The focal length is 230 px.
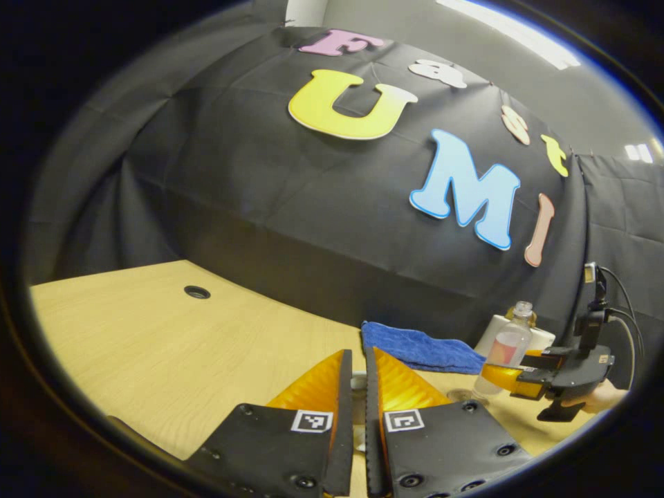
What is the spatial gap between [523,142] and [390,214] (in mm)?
720

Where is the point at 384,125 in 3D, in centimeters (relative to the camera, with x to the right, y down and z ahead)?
(13.6, -39.3, 51.5)

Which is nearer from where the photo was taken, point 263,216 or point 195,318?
point 195,318

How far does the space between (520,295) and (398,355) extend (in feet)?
1.803

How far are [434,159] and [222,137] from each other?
594 mm

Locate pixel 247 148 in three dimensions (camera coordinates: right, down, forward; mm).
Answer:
(-227, -298, 496)

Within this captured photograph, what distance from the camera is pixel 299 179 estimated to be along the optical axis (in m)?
0.517

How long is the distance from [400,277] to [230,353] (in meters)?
0.431

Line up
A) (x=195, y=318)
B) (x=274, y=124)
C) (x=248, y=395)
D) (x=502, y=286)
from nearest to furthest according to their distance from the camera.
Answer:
(x=248, y=395) < (x=195, y=318) < (x=274, y=124) < (x=502, y=286)

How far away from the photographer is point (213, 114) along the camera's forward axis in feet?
1.530

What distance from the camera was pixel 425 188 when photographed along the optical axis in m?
0.527

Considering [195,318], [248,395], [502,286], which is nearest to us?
[248,395]

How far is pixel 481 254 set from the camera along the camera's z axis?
0.534 metres

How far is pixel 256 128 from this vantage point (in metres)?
0.492

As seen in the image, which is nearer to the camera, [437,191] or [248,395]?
[248,395]

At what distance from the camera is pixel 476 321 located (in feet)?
1.781

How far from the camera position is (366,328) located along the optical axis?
49.1cm

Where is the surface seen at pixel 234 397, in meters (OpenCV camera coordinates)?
(-0.110, 0.175, 0.166)

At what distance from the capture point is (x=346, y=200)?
524mm

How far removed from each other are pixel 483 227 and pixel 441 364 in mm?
444

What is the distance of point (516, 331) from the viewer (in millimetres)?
203

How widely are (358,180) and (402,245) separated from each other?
21.6cm

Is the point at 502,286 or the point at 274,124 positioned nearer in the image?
the point at 274,124
